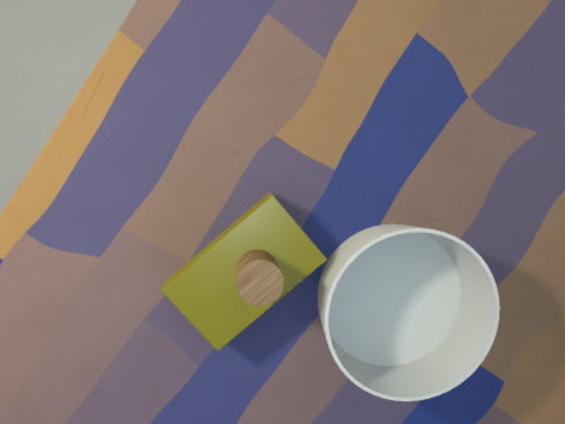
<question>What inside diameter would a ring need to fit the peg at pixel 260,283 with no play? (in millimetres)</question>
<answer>Approx. 30 millimeters.</answer>
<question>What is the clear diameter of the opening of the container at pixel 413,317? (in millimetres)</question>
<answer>Approx. 116 millimeters.</answer>
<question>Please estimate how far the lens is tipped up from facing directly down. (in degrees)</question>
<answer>Approx. 7 deg.</answer>
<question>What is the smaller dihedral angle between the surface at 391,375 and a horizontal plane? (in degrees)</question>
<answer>Approx. 86 deg.</answer>
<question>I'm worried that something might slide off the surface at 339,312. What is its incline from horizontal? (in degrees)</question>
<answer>Approx. 0 deg.</answer>
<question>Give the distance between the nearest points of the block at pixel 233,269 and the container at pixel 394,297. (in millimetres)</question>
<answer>Approx. 6 millimeters.</answer>
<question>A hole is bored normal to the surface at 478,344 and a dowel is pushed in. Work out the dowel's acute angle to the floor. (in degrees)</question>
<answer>Approx. 3 deg.</answer>
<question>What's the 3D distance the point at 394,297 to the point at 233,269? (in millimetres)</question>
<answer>Approx. 128 millimeters.</answer>
